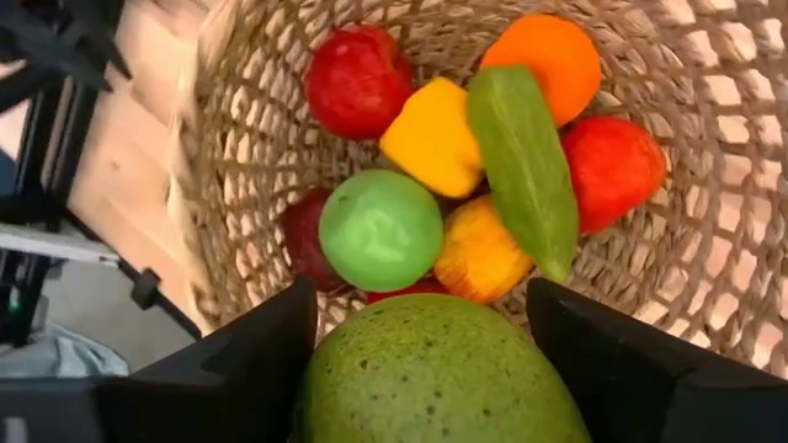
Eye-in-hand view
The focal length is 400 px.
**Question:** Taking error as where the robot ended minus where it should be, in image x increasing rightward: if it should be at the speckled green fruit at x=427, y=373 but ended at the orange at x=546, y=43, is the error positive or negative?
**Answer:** positive

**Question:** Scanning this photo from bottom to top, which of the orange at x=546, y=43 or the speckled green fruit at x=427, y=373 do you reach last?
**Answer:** the orange

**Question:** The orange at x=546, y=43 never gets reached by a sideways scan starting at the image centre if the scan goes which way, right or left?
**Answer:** left

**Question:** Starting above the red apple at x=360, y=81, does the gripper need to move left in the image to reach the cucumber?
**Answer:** no

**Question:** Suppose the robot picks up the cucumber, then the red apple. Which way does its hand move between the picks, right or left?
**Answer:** left

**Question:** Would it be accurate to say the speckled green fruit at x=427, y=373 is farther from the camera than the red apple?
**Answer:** no

